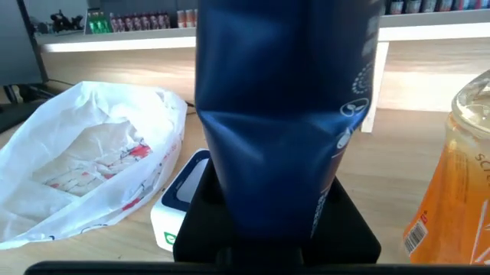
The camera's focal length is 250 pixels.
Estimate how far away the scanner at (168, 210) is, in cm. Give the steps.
Real size ≈ 10.5 cm
Opposite edges: (156, 243), (191, 155)
Size in pixels = √((191 − 156)² + (243 − 155)²) = 95 px
Distance = focal length × real size / size in pixels = 250 × 10.5 / 95 = 27.6 cm
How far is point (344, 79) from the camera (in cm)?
4.7
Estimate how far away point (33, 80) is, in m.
0.579
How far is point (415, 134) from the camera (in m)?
0.429
